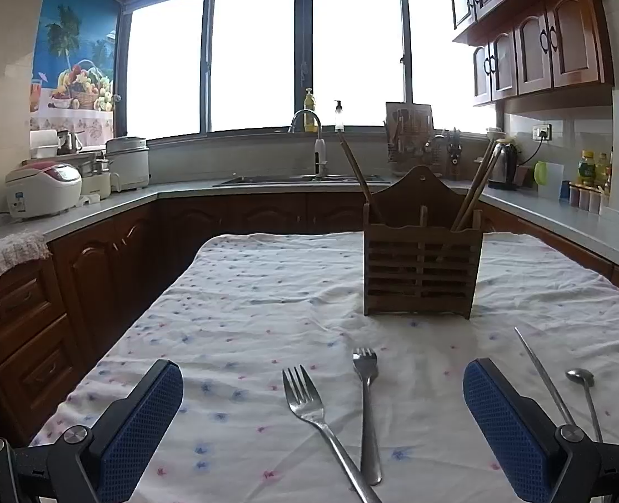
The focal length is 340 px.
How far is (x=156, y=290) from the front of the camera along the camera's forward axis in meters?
1.498

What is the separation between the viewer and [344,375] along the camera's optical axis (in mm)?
309

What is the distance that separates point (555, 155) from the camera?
1387mm

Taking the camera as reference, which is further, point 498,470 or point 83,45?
point 83,45

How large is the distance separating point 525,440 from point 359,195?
1.426m

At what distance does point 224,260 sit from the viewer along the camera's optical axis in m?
0.645

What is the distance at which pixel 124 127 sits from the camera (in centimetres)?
210.4

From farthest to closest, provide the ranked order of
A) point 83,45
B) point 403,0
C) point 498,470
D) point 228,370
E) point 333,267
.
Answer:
point 403,0
point 83,45
point 333,267
point 228,370
point 498,470

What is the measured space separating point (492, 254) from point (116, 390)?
68.2cm

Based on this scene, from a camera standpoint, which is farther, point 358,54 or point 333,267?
point 358,54

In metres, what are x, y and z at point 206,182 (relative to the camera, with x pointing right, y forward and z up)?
(-0.573, 1.817, 0.387)

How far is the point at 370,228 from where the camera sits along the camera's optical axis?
40.0 cm

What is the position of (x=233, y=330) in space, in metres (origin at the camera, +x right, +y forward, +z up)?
(-0.091, 0.395, -0.094)

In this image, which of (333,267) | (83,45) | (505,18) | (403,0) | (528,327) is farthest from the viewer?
(403,0)

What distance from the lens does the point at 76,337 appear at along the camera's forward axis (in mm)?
913

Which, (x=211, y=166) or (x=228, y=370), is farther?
(x=211, y=166)

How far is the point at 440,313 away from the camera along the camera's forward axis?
1.366 feet

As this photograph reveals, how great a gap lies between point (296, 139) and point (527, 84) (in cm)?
130.9

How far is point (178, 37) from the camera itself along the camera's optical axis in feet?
6.329

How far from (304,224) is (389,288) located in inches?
43.25

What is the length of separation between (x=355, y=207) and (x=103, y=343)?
1.163 m

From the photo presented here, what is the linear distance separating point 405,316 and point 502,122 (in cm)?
215.3

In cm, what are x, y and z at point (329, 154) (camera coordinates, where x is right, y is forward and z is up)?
(11.6, 195.3, 56.8)
